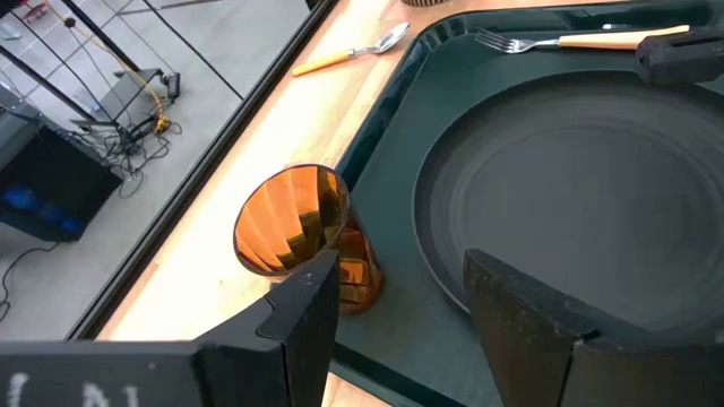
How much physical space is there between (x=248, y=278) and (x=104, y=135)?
3250 millimetres

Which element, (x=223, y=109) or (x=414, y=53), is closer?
(x=414, y=53)

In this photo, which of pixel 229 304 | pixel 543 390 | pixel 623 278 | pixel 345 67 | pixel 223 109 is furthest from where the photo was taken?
pixel 223 109

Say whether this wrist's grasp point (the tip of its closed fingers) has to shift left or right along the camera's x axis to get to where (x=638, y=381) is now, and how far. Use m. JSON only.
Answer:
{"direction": "right", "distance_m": 0.024}

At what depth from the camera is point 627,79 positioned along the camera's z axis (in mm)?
328

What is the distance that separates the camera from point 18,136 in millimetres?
2113

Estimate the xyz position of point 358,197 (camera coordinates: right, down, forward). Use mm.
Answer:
(-8, -11, 404)

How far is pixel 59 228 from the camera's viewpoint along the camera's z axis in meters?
2.28

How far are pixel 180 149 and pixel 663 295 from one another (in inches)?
107.10

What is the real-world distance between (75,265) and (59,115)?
66.35 inches

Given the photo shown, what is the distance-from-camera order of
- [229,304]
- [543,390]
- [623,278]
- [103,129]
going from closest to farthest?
1. [543,390]
2. [623,278]
3. [229,304]
4. [103,129]

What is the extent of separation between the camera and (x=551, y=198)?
1.039 feet

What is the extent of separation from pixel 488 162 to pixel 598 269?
138mm

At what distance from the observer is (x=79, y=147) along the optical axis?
7.852ft

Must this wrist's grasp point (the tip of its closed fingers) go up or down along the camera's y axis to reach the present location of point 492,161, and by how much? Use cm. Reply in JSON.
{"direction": "up", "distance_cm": 6.5}

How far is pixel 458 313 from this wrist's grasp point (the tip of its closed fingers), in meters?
0.21

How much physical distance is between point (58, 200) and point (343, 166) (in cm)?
264.7

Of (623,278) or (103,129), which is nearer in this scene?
(623,278)

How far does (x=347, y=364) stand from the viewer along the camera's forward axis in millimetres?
306

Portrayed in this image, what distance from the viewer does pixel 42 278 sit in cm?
223.4

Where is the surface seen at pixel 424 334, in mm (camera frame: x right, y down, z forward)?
(49, 104, 299)

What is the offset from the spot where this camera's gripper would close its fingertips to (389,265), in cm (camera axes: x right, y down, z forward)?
(1.3, 3.5, 23.6)

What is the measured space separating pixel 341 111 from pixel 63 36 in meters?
4.09

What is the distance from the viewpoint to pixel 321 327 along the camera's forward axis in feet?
0.28

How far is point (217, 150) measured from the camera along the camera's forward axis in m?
0.52

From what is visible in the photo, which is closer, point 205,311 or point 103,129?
point 205,311

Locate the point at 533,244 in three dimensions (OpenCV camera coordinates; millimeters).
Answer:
(138, 31, 300)
